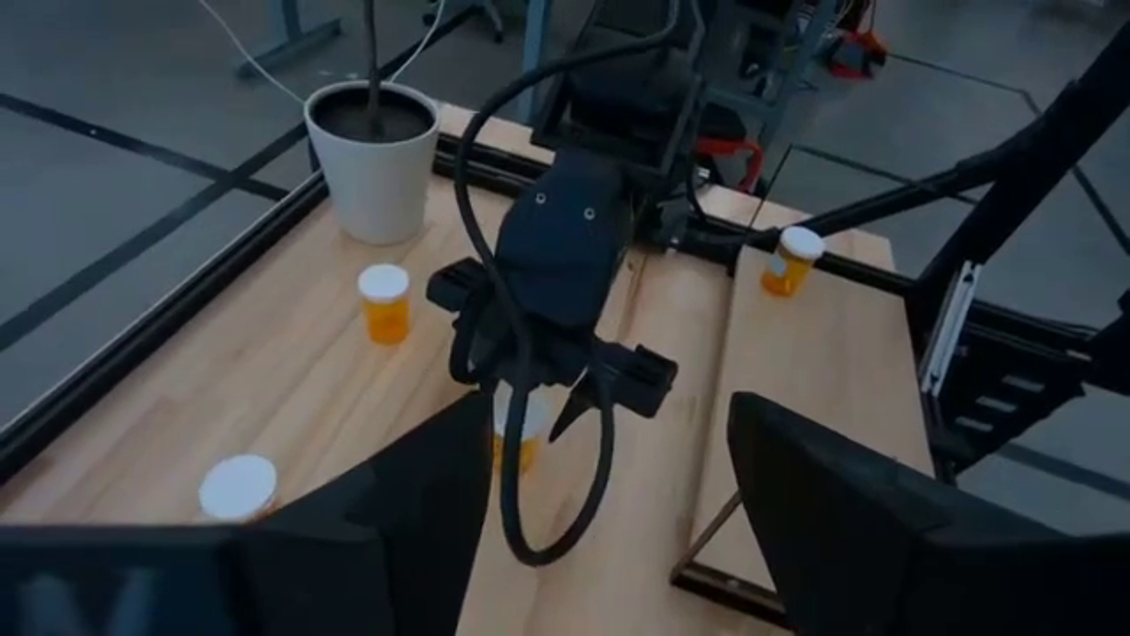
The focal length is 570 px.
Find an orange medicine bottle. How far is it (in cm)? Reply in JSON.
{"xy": [798, 249], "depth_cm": 59.6}
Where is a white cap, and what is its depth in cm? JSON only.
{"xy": [237, 488], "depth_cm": 37.1}
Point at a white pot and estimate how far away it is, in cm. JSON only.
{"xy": [378, 174], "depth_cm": 57.4}
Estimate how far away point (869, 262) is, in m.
0.787
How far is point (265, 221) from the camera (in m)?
0.625
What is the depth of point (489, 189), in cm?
76.5
